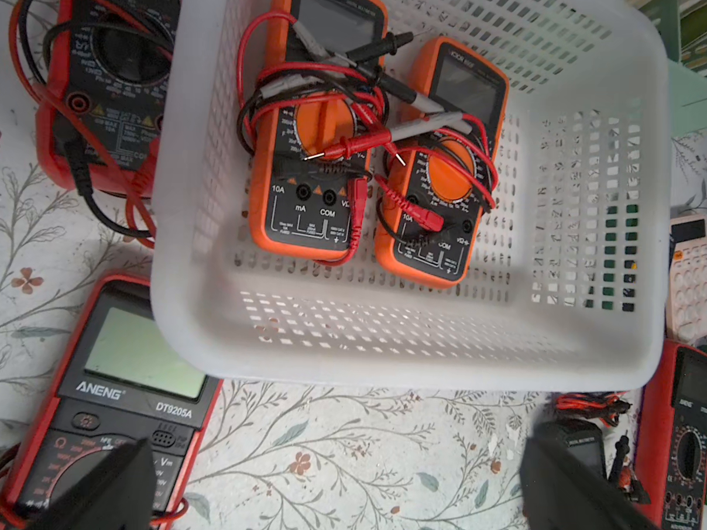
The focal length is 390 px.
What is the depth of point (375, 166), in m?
0.300
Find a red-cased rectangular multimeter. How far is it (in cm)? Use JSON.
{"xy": [128, 393], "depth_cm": 21.5}
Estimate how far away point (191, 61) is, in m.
0.168
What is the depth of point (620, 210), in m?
0.316
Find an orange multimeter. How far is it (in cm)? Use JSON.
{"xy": [456, 76], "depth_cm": 30.1}
